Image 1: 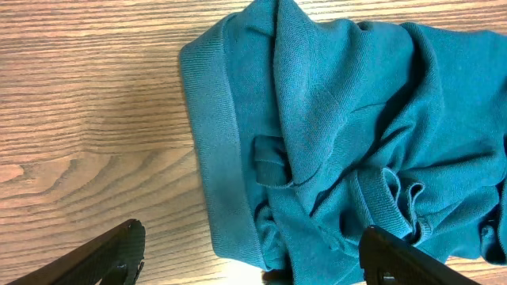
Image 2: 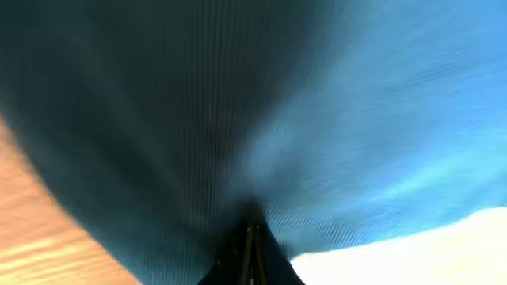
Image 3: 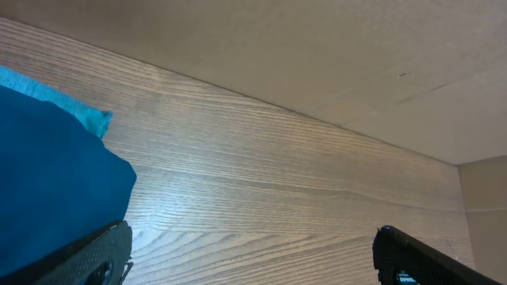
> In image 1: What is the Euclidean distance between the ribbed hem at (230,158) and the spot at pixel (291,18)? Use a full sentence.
In the real scene, the ribbed hem at (230,158) and the spot at pixel (291,18) are separated by 11 cm, point to point.
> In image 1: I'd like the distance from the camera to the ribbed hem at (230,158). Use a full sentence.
Seen from the camera, the ribbed hem at (230,158) lies at a depth of 20 cm.
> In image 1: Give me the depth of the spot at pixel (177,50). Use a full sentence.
The spot at pixel (177,50) appears at a camera distance of 20 cm.
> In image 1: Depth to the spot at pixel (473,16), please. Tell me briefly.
The depth of the spot at pixel (473,16) is 22 cm.
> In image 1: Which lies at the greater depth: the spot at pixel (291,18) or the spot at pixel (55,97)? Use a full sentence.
From the camera's viewpoint, the farther of the spot at pixel (291,18) and the spot at pixel (55,97) is the spot at pixel (55,97).
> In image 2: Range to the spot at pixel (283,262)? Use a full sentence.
The distance between the lens and the spot at pixel (283,262) is 6 cm.
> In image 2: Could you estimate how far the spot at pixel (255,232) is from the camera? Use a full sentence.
The z-distance from the camera to the spot at pixel (255,232) is 8 cm.
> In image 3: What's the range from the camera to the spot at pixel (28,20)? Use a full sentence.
From the lens, the spot at pixel (28,20) is about 33 cm away.
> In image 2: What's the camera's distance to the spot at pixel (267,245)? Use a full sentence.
The camera sees the spot at pixel (267,245) at a depth of 7 cm.
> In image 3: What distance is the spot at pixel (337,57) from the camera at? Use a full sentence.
The distance from the camera to the spot at pixel (337,57) is 39 cm.
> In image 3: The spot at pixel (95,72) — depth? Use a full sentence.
From where the picture was taken, the spot at pixel (95,72) is about 37 cm away.
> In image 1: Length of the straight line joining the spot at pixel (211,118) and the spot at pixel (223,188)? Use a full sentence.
Measured point to point, the spot at pixel (211,118) and the spot at pixel (223,188) are 6 cm apart.
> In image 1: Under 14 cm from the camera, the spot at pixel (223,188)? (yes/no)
no
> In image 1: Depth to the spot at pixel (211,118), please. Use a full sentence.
The range from the camera to the spot at pixel (211,118) is 19 cm.
